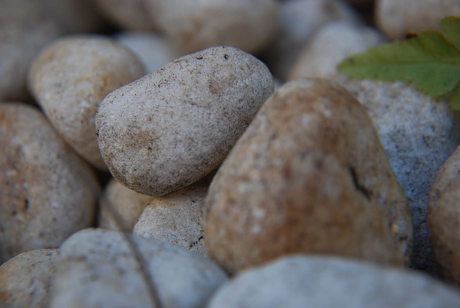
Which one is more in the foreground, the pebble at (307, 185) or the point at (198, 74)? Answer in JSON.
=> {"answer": "pebble at (307, 185)"}
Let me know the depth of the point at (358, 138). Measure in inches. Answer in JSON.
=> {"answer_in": 4.5}
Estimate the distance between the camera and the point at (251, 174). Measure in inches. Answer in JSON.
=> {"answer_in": 4.3}
